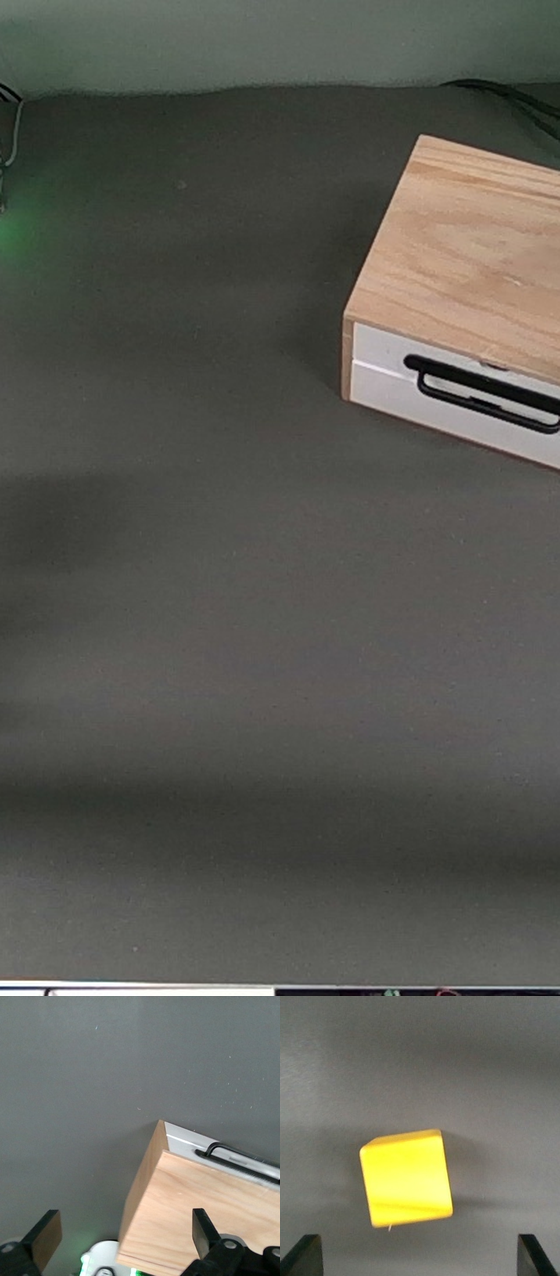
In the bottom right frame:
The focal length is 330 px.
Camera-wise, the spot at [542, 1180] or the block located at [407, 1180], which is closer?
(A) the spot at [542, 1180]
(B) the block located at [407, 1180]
B

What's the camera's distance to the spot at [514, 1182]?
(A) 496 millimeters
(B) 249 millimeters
B

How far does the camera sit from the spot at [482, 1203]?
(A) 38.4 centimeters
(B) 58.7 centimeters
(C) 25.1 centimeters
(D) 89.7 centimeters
C

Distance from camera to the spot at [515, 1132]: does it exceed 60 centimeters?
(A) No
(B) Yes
A

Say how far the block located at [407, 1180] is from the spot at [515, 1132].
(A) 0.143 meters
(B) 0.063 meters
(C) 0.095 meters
C

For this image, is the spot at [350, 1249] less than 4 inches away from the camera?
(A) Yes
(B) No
B

